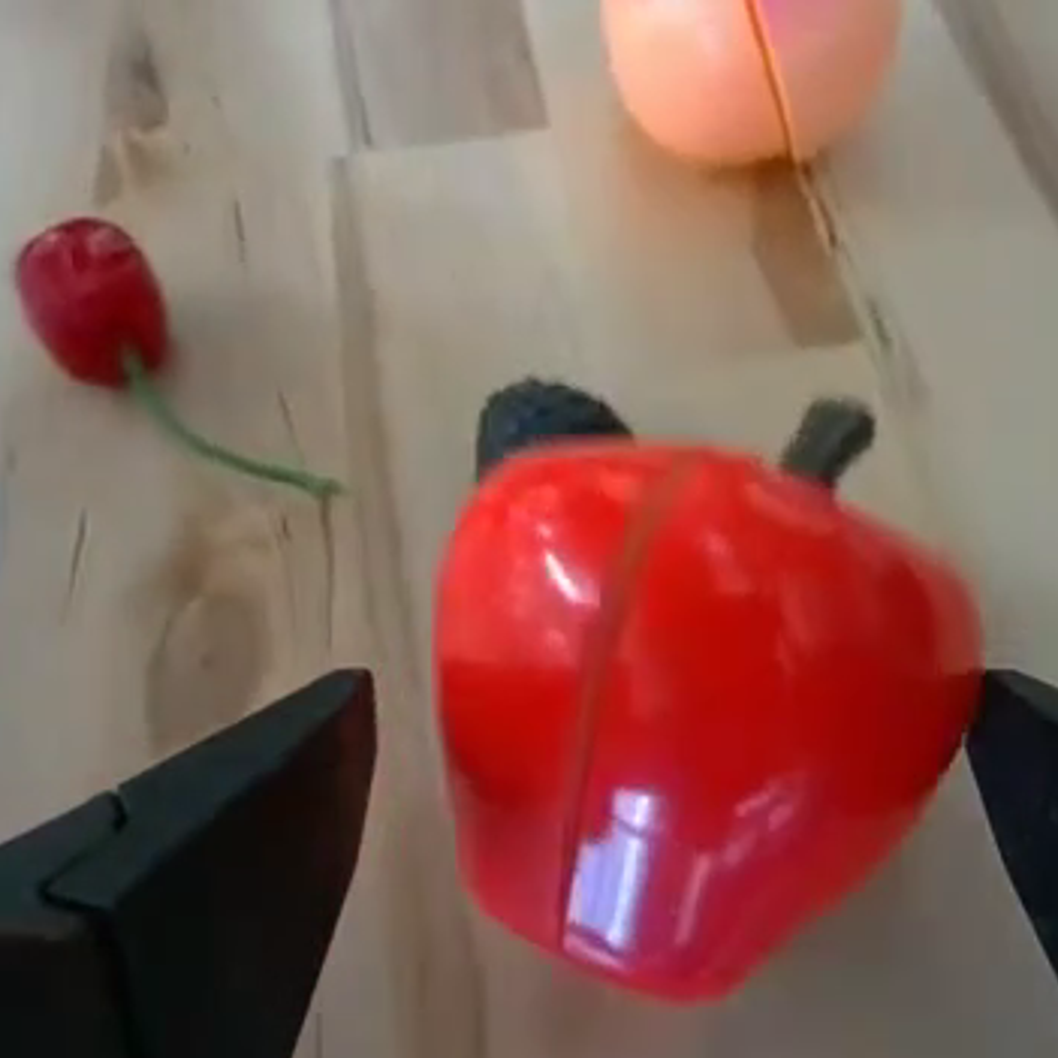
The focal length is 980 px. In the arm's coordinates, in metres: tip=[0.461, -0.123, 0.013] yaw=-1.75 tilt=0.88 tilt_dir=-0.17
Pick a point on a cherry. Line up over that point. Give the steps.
Cherry: pixel (88, 293)
Going straight down, the gripper lands at: (698, 721)
Offset right in the image ≈ -0.090 m
Offset up in the image ≈ 0.070 m
Image right, in the arm's axes = (cos(yaw), sin(yaw)) = (cos(-1.75), sin(-1.75)) = (-0.178, -0.984)
Image up, in the arm's axes = (-sin(yaw), cos(yaw)) = (0.984, -0.178)
Move = offset right * image right + offset up * image up = -0.090 * (-0.178, -0.984) + 0.070 * (0.984, -0.178) = (0.085, 0.076) m
Target = tip + move = (0.461, -0.123) + (0.085, 0.076) = (0.546, -0.047) m
Length of the move = sqrt(0.085^2 + 0.076^2) = 0.114 m
Lined up before the move (within 0.02 m)? 0.114 >= 0.02, so no
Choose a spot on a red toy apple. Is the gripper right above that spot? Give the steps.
Red toy apple: pixel (688, 739)
Going straight down, the gripper lands at: (698, 721)
Offset right in the image ≈ -0.003 m
Offset up in the image ≈ -0.012 m
Image right, in the arm's axes = (cos(yaw), sin(yaw)) = (cos(-1.75), sin(-1.75)) = (-0.178, -0.984)
Image up, in the arm's axes = (-sin(yaw), cos(yaw)) = (0.984, -0.178)
Move = offset right * image right + offset up * image up = -0.003 * (-0.178, -0.984) + (-0.012) * (0.984, -0.178) = (-0.011, 0.005) m
Target = tip + move = (0.461, -0.123) + (-0.011, 0.005) = (0.450, -0.118) m
Length of the move = sqrt((-0.011)^2 + 0.005^2) = 0.012 m
Lined up (within 0.02 m)? 0.012 < 0.02, so yes
